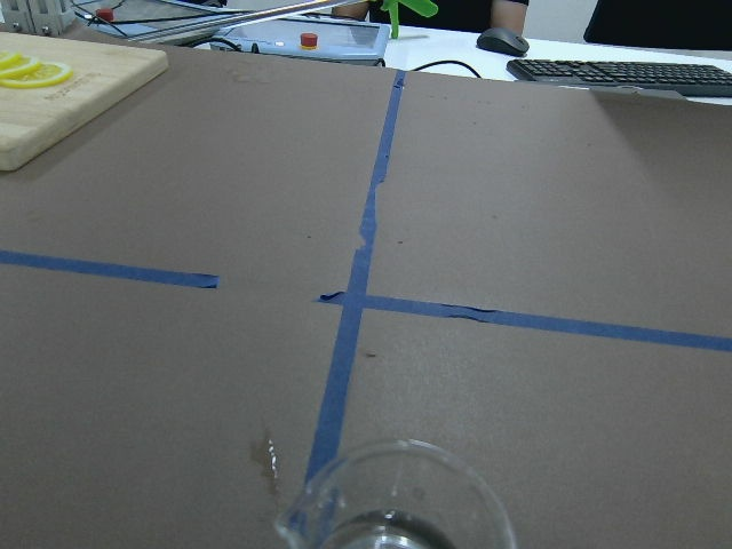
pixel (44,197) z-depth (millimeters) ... 327
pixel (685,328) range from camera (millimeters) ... 274
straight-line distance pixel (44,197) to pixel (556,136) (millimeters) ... 401
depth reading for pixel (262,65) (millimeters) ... 565
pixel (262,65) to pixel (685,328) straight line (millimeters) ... 473
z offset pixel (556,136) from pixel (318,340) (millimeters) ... 222
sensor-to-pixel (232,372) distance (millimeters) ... 228
